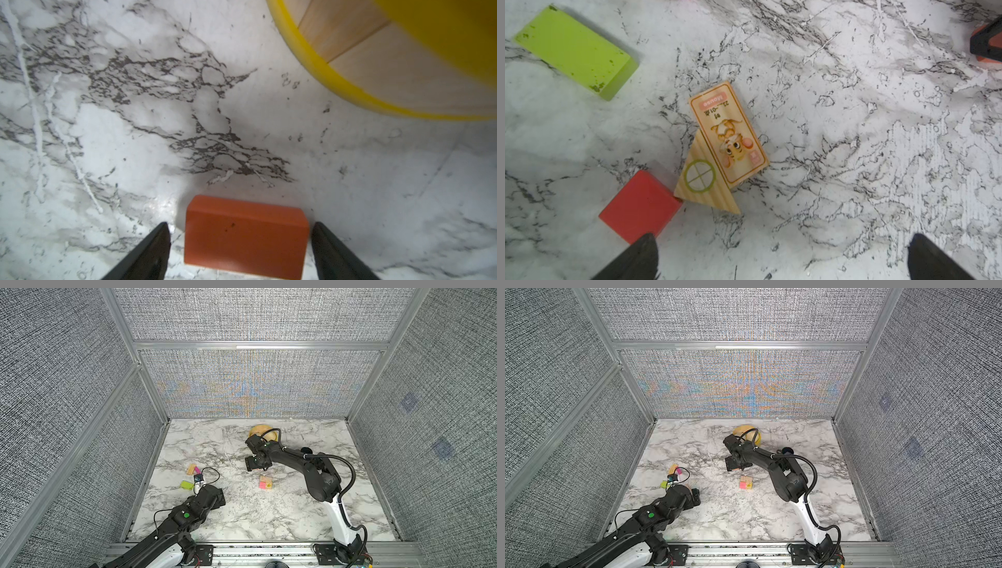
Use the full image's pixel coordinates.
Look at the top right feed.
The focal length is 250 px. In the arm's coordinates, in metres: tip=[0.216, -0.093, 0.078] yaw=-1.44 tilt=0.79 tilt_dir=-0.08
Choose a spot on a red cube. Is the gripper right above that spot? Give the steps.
Red cube: pixel (639, 205)
Going straight down, the gripper lands at: (753, 223)
Error right in the picture ≈ -0.066 m
Error up in the picture ≈ 0.012 m
Picture right, in the arm's axes = (cos(yaw), sin(yaw)) = (cos(-1.44), sin(-1.44)) = (0.130, -0.991)
Picture up, in the arm's axes = (-sin(yaw), cos(yaw)) = (0.991, 0.130)
Move = error right × picture right + error up × picture up = -0.066 × (0.130, -0.991) + 0.012 × (0.991, 0.130) = (0.003, 0.067) m
Goal = tip + move = (0.216, -0.093) + (0.003, 0.067) = (0.219, -0.026) m
Distance to move = √(0.003² + 0.067²) = 0.067 m
Lined up (within 0.02 m)? 0.067 ≥ 0.02, so no
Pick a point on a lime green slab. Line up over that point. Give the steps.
Lime green slab: pixel (576, 52)
Going straight down, the gripper lands at: (753, 223)
Error right in the picture ≈ -0.114 m
Error up in the picture ≈ 0.096 m
Picture right, in the arm's axes = (cos(yaw), sin(yaw)) = (cos(-1.44), sin(-1.44)) = (0.130, -0.991)
Picture up, in the arm's axes = (-sin(yaw), cos(yaw)) = (0.991, 0.130)
Move = error right × picture right + error up × picture up = -0.114 × (0.130, -0.991) + 0.096 × (0.991, 0.130) = (0.080, 0.125) m
Goal = tip + move = (0.216, -0.093) + (0.080, 0.125) = (0.296, 0.032) m
Distance to move = √(0.080² + 0.125²) = 0.148 m
Already lined up (within 0.02 m)? 0.148 ≥ 0.02, so no
